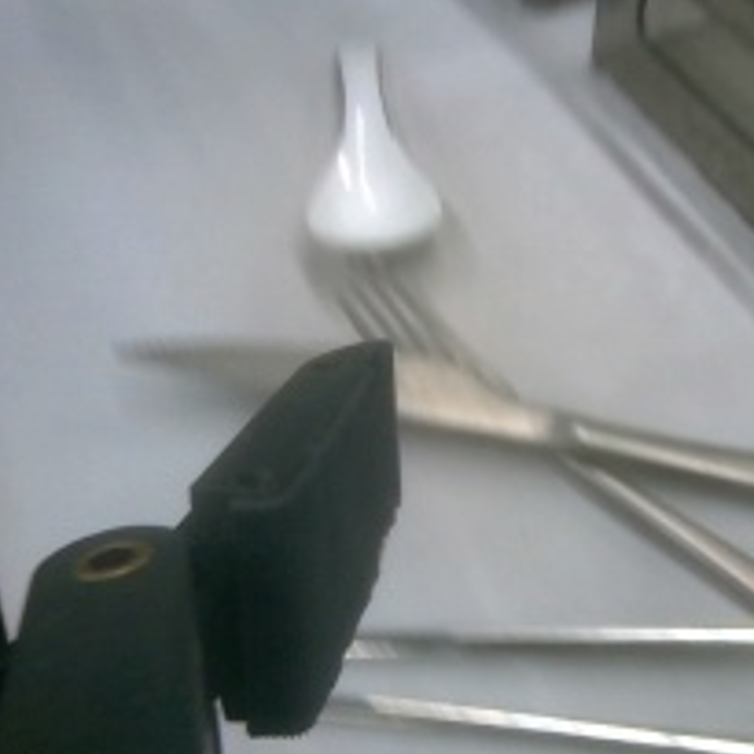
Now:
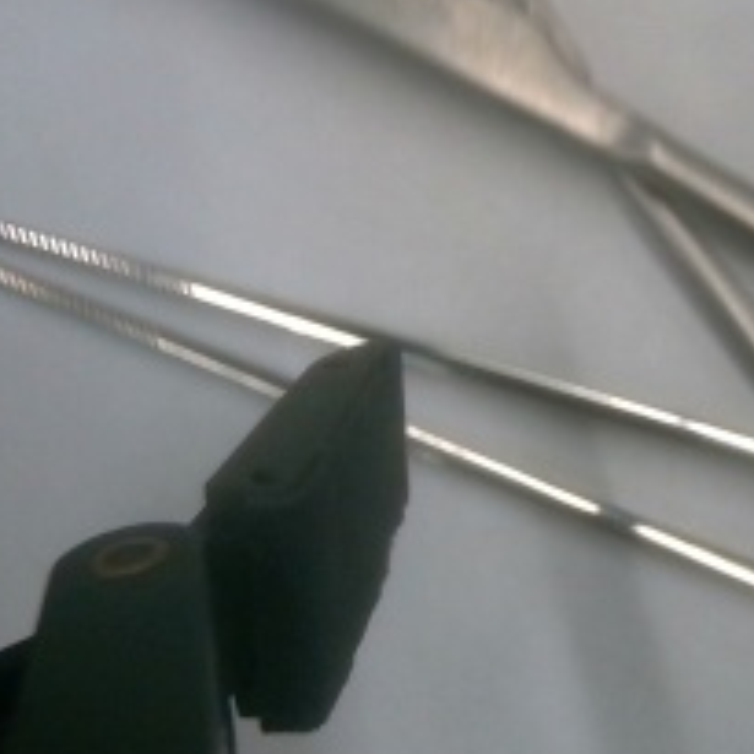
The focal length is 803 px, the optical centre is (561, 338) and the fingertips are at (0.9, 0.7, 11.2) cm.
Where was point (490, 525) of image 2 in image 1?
out of view
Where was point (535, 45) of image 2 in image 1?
[468, 383]
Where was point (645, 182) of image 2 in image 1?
[580, 457]
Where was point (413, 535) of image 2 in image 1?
out of view
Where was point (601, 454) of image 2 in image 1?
[612, 683]
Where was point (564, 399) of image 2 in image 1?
[567, 645]
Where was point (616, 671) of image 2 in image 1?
out of view
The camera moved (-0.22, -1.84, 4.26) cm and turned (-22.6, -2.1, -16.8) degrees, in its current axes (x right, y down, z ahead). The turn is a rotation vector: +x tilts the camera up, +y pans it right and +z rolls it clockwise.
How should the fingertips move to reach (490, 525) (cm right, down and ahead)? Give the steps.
In image 1: out of view, so can't triangulate
Depth by eye ≈ 16.0 cm
Right of the camera = (x - centre x) × depth / focal length = (490 - 561) × 16.0 / 803 = -1.4 cm
Down from the camera = (y - centre y) × depth / focal length = (525 - 338) × 16.0 / 803 = 3.7 cm
Offset = (right, down, depth) - fingertips = (-1.4, 3.7, 16.0) - (0.9, 0.7, 11.2) = (-2.3, 3.0, 4.8) cm
Between the fingers? no
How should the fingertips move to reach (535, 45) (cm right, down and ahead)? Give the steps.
In image 1: (468, 383)
Lens distortion: small, but the point shifts too little to triangulate reliably
Depth by eye ≈ 16.8 cm
Right of the camera = (x - centre x) × depth / focal length = (535 - 561) × 16.8 / 803 = -0.5 cm
Down from the camera = (y - centre y) × depth / focal length = (45 - 338) × 16.8 / 803 = -6.1 cm
Offset = (right, down, depth) - fingertips = (-0.5, -6.1, 16.8) - (0.9, 0.7, 11.2) = (-1.4, -6.8, 5.6) cm
Between the fingers? no
